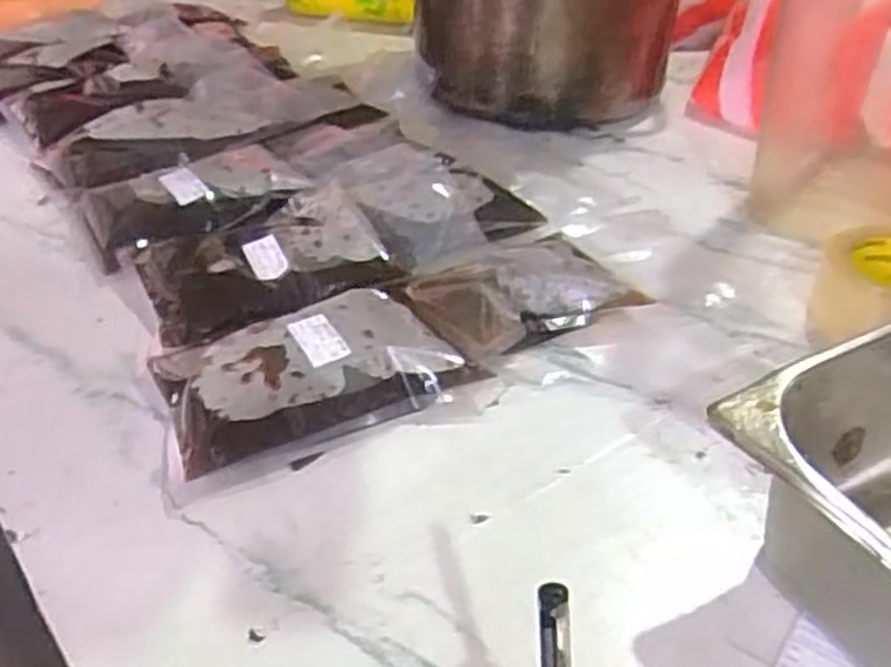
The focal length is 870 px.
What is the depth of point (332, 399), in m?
0.53
